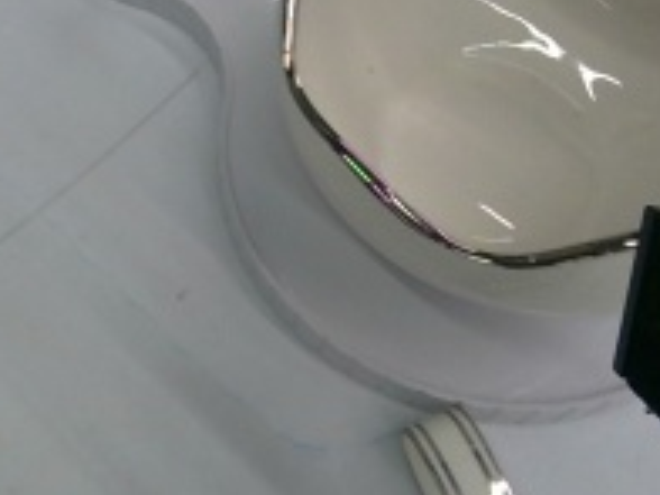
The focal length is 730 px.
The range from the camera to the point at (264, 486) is 21 cm.
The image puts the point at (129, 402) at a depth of 21 cm.
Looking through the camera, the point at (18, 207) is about 23 cm away.
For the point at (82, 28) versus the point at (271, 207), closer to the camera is the point at (271, 207).
